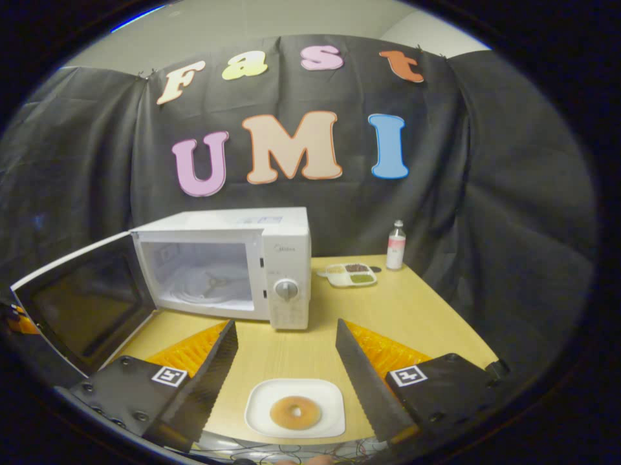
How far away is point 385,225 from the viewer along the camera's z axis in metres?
0.822

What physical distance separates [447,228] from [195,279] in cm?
105.1

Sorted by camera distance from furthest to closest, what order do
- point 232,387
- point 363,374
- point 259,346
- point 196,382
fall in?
point 259,346 > point 232,387 > point 363,374 > point 196,382

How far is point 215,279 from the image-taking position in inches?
20.98

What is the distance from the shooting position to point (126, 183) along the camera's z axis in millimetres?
665

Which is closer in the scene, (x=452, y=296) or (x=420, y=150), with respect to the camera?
(x=420, y=150)

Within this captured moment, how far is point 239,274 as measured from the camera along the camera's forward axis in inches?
22.91

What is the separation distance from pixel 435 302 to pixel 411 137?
0.699 meters

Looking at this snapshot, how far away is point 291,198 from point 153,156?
0.687 m

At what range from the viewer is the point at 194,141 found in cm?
67.4

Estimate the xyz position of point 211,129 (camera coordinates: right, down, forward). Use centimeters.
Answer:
(-38.8, -48.1, 66.7)

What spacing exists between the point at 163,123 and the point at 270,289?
95.6 centimetres

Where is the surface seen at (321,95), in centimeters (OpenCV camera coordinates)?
(5.9, -61.1, 64.0)

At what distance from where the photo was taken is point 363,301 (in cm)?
53.2

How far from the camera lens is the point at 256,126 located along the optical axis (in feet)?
2.226

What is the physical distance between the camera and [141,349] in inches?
10.17

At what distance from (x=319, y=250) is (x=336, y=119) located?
60.6 centimetres

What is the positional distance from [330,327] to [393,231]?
0.460 meters

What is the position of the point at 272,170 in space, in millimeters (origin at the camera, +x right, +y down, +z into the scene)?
(-142, -267, 740)

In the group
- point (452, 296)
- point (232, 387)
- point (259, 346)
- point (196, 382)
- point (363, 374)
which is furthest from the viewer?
point (452, 296)

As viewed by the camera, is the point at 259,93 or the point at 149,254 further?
the point at 259,93

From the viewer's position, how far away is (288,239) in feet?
1.133

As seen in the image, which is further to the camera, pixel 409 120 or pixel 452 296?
pixel 452 296
